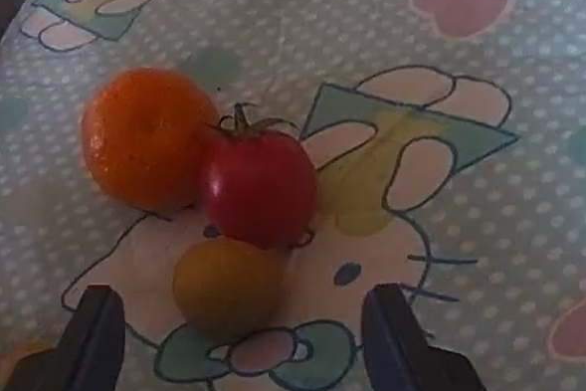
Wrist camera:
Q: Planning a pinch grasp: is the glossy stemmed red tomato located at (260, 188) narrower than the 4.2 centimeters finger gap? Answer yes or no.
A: yes
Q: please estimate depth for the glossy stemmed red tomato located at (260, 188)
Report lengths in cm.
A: approximately 15 centimeters
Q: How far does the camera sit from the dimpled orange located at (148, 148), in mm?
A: approximately 162 millimeters
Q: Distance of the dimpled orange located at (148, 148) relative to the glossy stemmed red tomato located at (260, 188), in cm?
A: approximately 3 centimeters
